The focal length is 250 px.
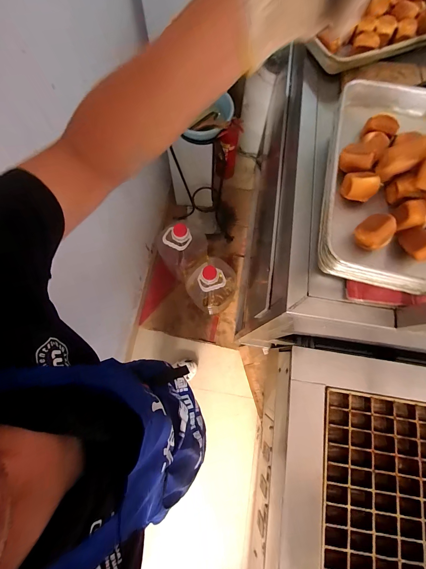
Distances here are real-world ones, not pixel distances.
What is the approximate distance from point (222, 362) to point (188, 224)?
896 mm

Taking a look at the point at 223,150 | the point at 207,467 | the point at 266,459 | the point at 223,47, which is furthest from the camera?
the point at 223,150

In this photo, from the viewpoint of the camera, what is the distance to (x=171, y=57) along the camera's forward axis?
225 mm

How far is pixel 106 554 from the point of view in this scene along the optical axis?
0.218m

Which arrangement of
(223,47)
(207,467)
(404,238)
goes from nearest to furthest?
(223,47) < (404,238) < (207,467)

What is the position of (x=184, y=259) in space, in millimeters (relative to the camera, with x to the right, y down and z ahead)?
(-148, -130, 1304)

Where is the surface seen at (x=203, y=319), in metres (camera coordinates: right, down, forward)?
(-0.054, 0.202, 1.462)

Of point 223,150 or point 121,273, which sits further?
point 223,150

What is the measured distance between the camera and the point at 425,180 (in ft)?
1.337

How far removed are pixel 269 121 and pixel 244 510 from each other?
78.70 inches

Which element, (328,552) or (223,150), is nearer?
(328,552)

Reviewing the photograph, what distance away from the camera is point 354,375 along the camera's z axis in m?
0.750

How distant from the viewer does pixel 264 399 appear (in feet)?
4.458

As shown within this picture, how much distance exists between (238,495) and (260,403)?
42.7 centimetres

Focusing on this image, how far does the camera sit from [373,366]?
76.0cm

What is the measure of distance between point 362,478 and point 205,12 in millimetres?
981

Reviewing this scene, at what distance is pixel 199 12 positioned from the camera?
0.636 feet

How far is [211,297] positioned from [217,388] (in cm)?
51.1

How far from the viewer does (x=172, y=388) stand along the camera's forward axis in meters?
0.677

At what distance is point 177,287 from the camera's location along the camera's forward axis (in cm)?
142.8

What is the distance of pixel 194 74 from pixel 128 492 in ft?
1.363

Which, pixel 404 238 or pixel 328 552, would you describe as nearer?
pixel 404 238

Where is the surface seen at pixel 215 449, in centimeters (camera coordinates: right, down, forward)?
(1.5, 87.2, 133.6)
